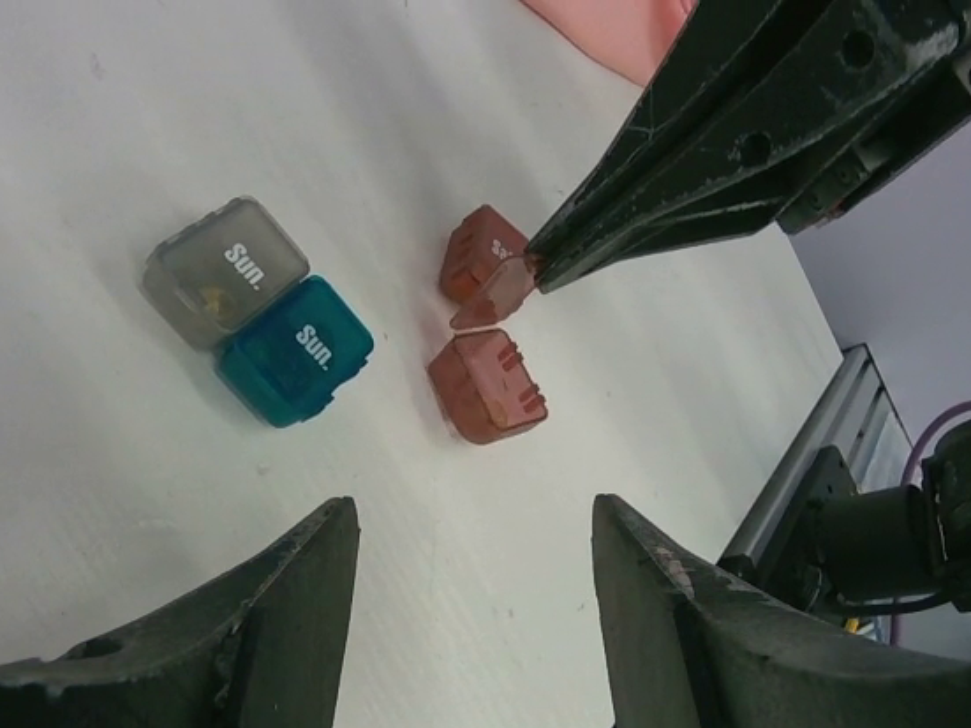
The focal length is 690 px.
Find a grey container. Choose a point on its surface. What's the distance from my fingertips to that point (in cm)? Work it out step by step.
Where the fingertips would meet: at (471, 511), depth ≈ 14.9 cm
Grey container: at (212, 277), depth ≈ 17.7 cm
Ahead = object depth - fingertip depth = 17.7 - 14.9 = 2.8 cm
Right of the fingertips ≈ -6.8 cm
Down from the fingertips ≈ -5.7 cm
Straight-line distance = √(ahead² + right² + down²) = √(2.8² + (-6.8)² + (-5.7)²) = 9.3 cm
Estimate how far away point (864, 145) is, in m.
0.178
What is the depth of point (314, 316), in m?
0.195
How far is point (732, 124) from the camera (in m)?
0.168
